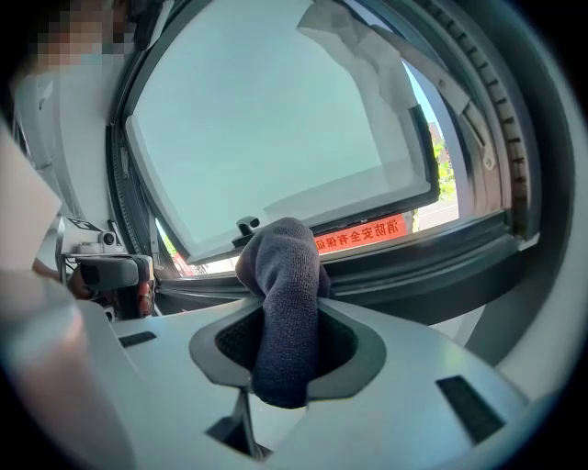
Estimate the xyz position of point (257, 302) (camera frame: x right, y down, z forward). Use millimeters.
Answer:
(-23, 47, 85)

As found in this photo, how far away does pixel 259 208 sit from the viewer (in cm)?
32.6

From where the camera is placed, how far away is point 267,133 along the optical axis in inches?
9.56

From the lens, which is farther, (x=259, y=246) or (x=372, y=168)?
(x=372, y=168)

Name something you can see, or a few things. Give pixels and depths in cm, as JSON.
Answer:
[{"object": "cloth", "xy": [280, 275], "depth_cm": 8.4}]

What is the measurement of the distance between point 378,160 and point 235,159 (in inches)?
11.76

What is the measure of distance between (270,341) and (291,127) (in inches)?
12.00

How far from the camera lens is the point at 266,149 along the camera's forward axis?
0.849 ft

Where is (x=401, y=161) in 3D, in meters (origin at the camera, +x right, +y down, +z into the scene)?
(0.189, -0.123, 0.191)

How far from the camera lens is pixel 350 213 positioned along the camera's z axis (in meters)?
0.236

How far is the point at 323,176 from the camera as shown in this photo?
0.831ft

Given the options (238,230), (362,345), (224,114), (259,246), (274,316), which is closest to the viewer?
(362,345)

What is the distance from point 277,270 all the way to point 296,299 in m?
0.025

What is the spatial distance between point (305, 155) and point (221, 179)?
0.220m

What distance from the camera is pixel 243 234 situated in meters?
0.331

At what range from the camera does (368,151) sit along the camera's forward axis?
0.207 m

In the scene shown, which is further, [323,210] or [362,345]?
[323,210]

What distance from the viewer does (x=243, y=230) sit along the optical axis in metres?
0.325
